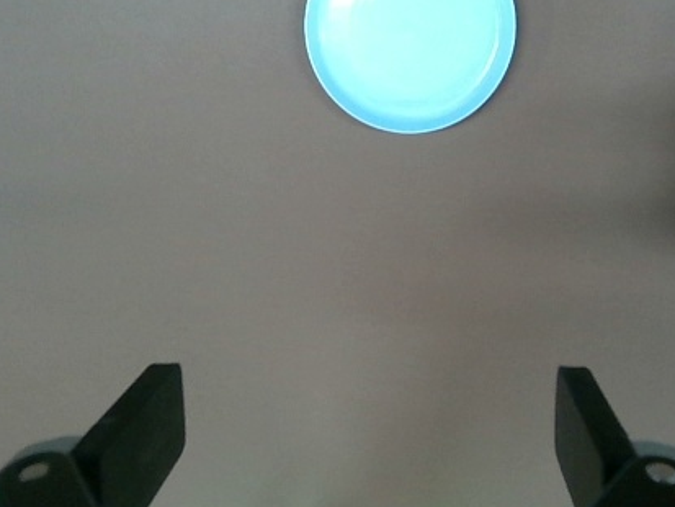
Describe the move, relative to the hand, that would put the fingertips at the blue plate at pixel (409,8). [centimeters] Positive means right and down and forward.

1.0, -16.3, 41.3

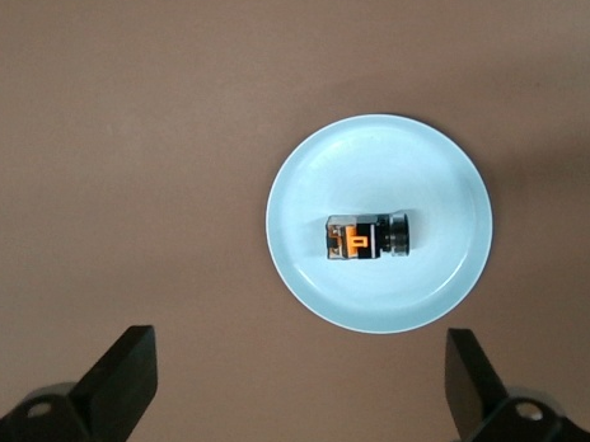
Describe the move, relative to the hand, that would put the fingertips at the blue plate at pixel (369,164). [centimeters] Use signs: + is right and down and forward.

4.1, -4.5, 25.1

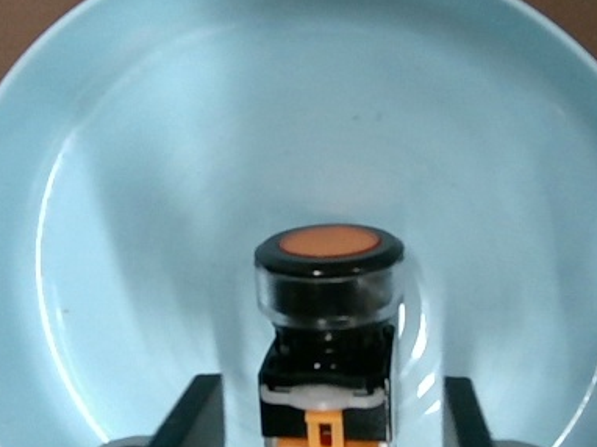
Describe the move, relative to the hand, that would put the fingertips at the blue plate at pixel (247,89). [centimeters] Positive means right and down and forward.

-1.9, -8.9, -1.1

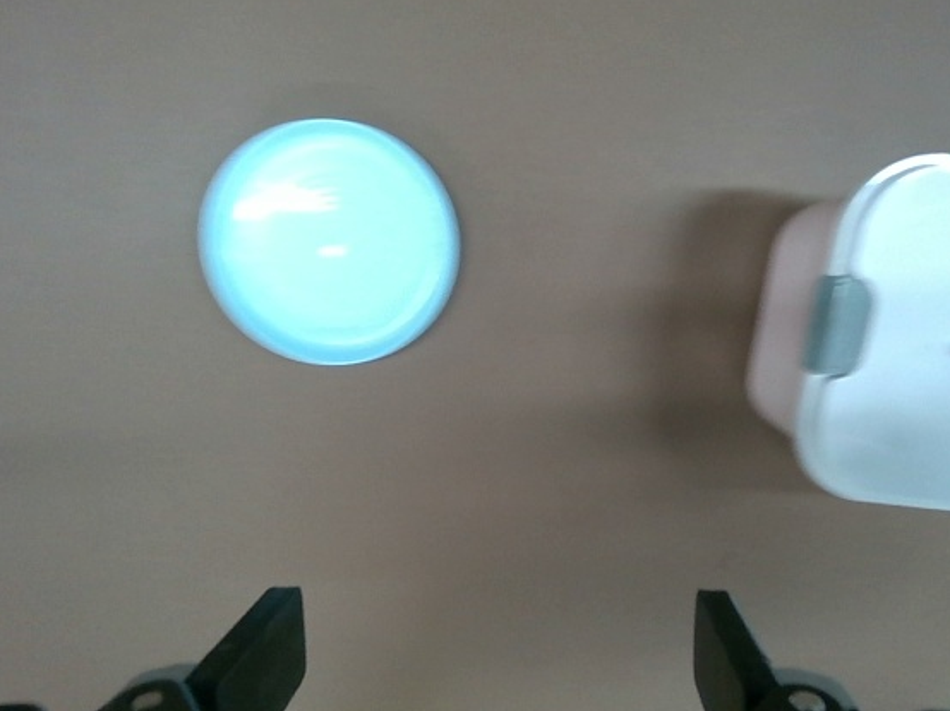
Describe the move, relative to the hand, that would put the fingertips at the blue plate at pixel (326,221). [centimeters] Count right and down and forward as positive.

-15.5, -15.0, 36.2

